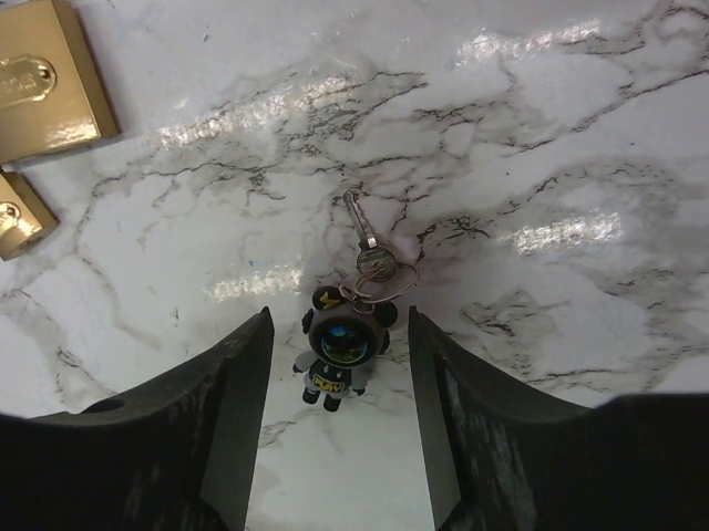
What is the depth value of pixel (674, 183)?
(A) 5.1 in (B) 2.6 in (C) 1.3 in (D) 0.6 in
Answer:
A
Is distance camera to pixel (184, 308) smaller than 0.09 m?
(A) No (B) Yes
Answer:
A
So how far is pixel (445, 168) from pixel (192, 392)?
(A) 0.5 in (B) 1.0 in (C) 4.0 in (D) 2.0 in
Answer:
C
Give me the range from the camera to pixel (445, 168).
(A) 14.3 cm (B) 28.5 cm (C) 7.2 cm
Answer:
A
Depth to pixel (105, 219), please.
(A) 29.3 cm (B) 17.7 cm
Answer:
B
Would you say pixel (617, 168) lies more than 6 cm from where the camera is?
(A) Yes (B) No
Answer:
A
